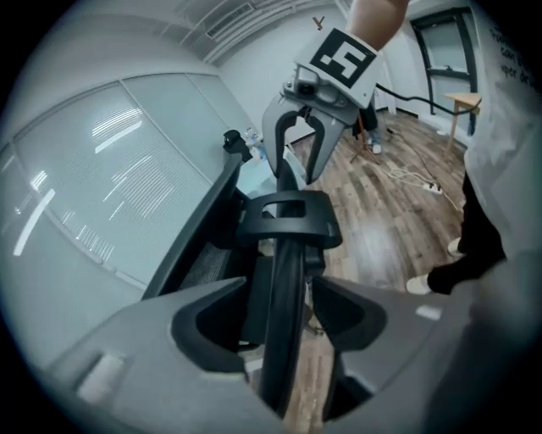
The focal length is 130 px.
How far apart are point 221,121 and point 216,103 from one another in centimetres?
41.4

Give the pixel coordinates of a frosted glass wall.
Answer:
[101,169]

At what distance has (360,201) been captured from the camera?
3.812 ft

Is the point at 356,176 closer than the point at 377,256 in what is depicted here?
No

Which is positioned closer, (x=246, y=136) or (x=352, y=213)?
(x=352, y=213)

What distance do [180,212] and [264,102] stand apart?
296.0 centimetres

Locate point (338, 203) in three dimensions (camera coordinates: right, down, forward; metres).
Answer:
(0.705, -0.141, 1.300)

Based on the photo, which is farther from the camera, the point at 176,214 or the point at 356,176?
the point at 356,176

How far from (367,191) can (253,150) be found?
1.255 metres

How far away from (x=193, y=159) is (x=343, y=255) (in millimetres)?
1841

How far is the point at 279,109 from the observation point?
13.7 centimetres

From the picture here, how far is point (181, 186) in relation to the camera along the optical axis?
1.139m

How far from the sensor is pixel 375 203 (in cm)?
104.7

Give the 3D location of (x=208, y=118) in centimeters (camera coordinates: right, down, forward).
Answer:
(-98.2, -149.8, 153.3)

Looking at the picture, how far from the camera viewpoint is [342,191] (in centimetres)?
136.2

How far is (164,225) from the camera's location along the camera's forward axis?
0.947 meters

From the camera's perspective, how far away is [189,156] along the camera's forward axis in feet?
4.047

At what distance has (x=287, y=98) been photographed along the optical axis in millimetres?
127
